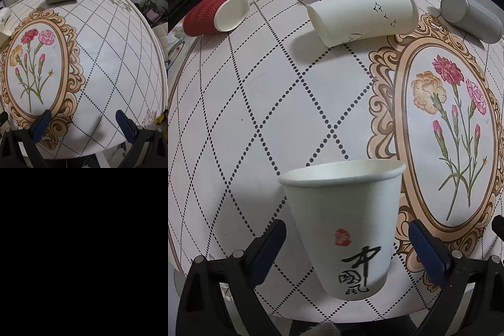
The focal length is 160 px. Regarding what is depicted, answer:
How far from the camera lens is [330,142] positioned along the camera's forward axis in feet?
0.349

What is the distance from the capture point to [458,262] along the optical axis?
1.97 inches

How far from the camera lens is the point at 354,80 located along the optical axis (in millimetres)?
105

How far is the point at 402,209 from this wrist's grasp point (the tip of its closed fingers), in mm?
48

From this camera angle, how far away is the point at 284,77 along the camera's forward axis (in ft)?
0.349

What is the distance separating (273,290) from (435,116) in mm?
213

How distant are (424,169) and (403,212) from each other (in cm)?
3.6

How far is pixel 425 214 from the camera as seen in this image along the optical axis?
0.352 ft

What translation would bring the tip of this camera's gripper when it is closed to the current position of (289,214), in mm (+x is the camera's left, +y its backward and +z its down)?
(42, 21, -4)

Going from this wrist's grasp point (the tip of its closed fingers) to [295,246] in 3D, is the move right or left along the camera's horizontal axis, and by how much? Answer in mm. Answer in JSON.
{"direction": "left", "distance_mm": 39}

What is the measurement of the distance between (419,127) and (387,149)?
0.033m

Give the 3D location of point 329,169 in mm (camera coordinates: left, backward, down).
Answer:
(4, -104, 1)

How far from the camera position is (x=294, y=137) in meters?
0.107

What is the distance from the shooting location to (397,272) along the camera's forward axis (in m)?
0.107

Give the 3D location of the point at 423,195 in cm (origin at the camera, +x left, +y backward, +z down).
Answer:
(-6.7, -10.6, 2.1)

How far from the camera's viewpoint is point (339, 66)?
10.5 centimetres

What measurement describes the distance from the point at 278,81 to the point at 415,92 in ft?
0.359

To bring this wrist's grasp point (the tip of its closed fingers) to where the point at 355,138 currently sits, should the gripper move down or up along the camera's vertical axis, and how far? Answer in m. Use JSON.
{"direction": "up", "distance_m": 0.058}

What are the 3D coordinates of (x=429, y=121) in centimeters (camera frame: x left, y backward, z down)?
(-7.3, -10.5, -3.7)

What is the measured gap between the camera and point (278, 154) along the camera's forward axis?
0.107 m

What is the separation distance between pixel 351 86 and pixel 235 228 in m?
0.147

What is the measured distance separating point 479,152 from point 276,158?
0.592 feet
